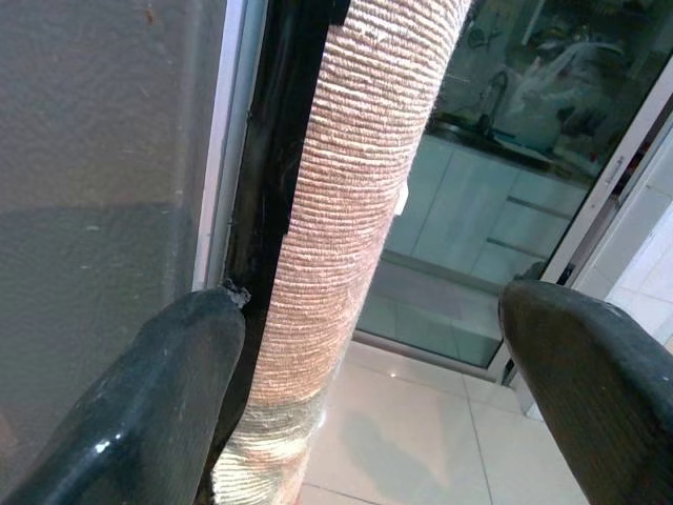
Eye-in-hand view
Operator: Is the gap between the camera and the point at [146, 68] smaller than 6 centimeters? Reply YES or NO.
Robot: NO
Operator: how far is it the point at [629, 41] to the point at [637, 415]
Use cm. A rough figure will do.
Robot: 126 centimeters
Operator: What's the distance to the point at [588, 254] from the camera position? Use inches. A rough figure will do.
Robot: 46 inches
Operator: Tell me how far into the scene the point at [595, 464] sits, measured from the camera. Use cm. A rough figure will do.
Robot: 7 centimeters
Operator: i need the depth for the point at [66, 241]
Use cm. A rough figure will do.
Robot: 10 centimeters
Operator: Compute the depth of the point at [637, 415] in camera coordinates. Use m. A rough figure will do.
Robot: 0.06 meters
